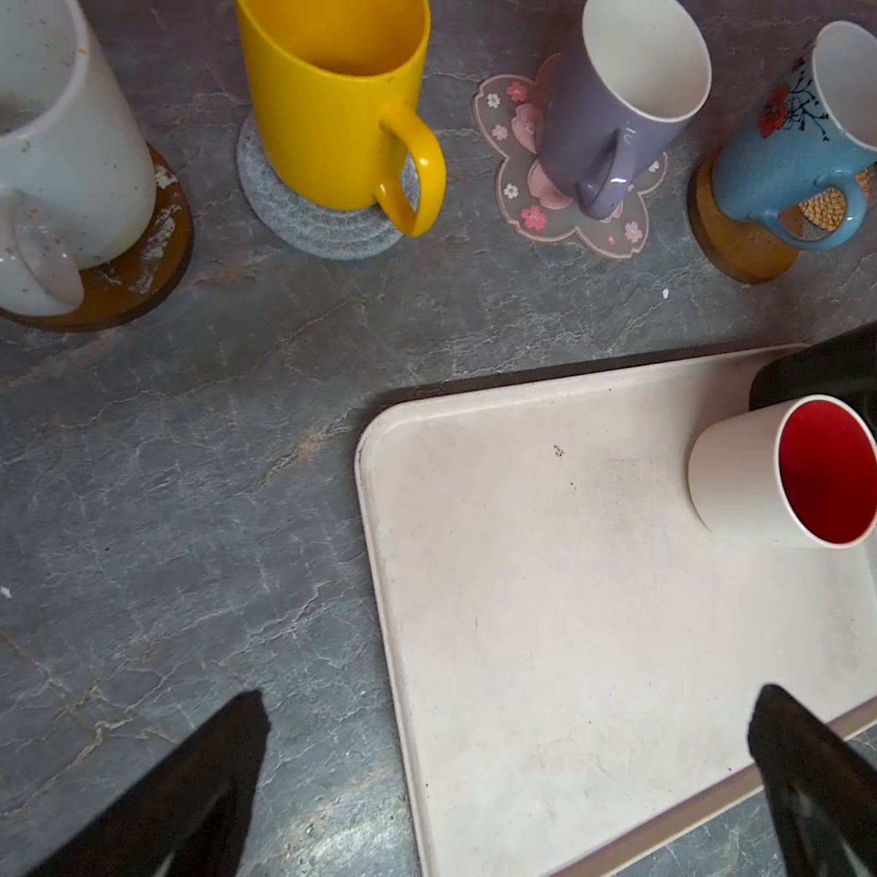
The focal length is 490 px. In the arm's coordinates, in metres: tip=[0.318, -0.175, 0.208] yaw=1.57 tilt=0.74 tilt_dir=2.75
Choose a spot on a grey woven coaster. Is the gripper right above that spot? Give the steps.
Grey woven coaster: at (316, 229)
Spot straight below the gripper: (394, 603)
Gap right in the picture ≈ -0.054 m
Gap up in the picture ≈ 0.200 m
Picture right, in the arm's axes = (cos(yaw), sin(yaw)) = (cos(1.57), sin(1.57)) = (0.001, 1.000)
Picture up, in the arm's axes = (-sin(yaw), cos(yaw)) = (-1.000, 0.001)
Move = gap right × picture right + gap up × picture up = -0.054 × (0.001, 1.000) + 0.200 × (-1.000, 0.001) = (-0.200, -0.054) m
Target = tip + move = (0.318, -0.175) + (-0.200, -0.054) = (0.118, -0.229) m
Distance to move = √((-0.200)² + (-0.054)²) = 0.207 m
Lined up (within 0.02 m)? 0.207 ≥ 0.02, so no
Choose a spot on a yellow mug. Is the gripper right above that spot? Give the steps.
Yellow mug: at (326, 120)
Spot straight below the gripper: (394, 603)
Gap right in the picture ≈ -0.048 m
Gap up in the picture ≈ 0.205 m
Picture right, in the arm's axes = (cos(yaw), sin(yaw)) = (cos(1.57), sin(1.57)) = (0.001, 1.000)
Picture up, in the arm's axes = (-sin(yaw), cos(yaw)) = (-1.000, 0.001)
Move = gap right × picture right + gap up × picture up = -0.048 × (0.001, 1.000) + 0.205 × (-1.000, 0.001) = (-0.205, -0.048) m
Target = tip + move = (0.318, -0.175) + (-0.205, -0.048) = (0.113, -0.223) m
Distance to move = √((-0.205)² + (-0.048)²) = 0.211 m
Lined up (within 0.02 m)? 0.211 ≥ 0.02, so no
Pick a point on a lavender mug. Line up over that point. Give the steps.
Lavender mug: at (633, 74)
Spot straight below the gripper: (394, 603)
Gap right in the picture ≈ 0.142 m
Gap up in the picture ≈ 0.324 m
Picture right, in the arm's axes = (cos(yaw), sin(yaw)) = (cos(1.57), sin(1.57)) = (0.001, 1.000)
Picture up, in the arm's axes = (-sin(yaw), cos(yaw)) = (-1.000, 0.001)
Move = gap right × picture right + gap up × picture up = 0.142 × (0.001, 1.000) + 0.324 × (-1.000, 0.001) = (-0.324, 0.142) m
Target = tip + move = (0.318, -0.175) + (-0.324, 0.142) = (-0.006, -0.033) m
Distance to move = √((-0.324)² + 0.142²) = 0.354 m
Lined up before the move (within 0.02 m)? 0.354 ≥ 0.02, so no
